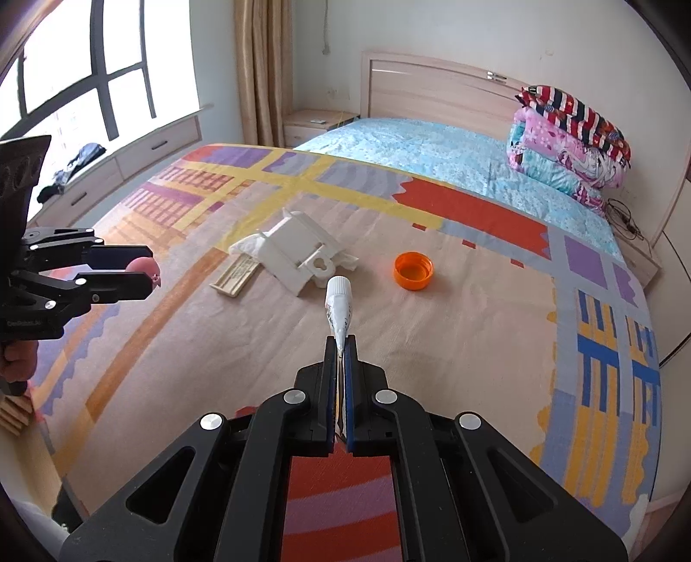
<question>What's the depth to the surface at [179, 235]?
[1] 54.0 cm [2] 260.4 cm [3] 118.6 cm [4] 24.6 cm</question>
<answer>[4]</answer>
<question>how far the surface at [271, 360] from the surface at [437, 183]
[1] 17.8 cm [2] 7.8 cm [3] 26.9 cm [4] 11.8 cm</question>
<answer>[3]</answer>
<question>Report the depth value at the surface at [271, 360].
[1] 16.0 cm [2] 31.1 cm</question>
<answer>[1]</answer>
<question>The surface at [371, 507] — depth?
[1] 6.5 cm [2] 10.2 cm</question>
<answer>[2]</answer>
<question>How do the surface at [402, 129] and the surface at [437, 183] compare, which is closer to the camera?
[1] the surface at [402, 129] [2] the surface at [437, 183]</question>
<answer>[2]</answer>
